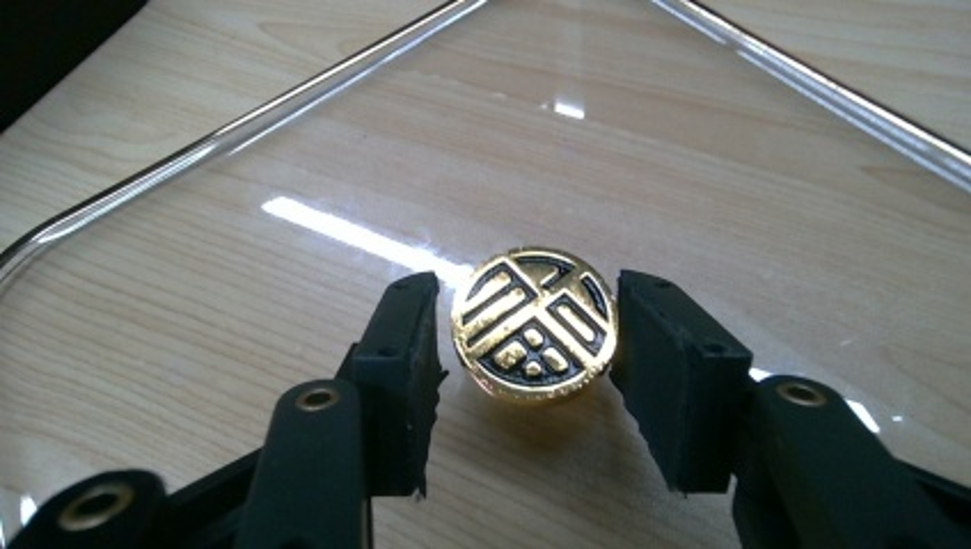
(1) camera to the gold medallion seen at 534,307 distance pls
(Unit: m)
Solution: 0.090
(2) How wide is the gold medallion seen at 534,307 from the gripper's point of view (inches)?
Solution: 1.1
